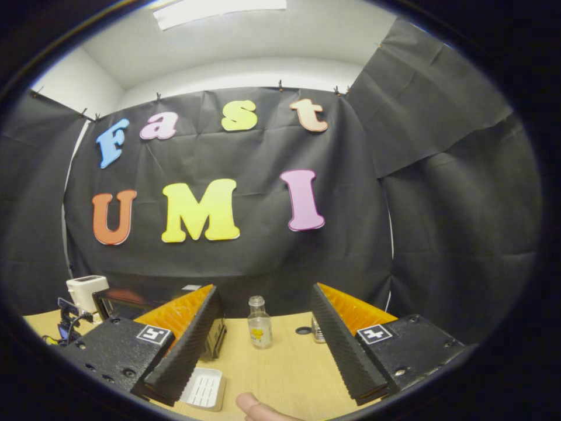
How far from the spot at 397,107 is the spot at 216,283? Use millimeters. 1227 millimeters
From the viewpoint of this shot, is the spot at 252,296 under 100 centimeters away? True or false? true
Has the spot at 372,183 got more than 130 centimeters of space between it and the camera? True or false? false
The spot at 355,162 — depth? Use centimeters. 87.4 centimeters
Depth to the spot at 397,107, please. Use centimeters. 62.3 centimeters
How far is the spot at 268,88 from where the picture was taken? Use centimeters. 98.1 centimeters
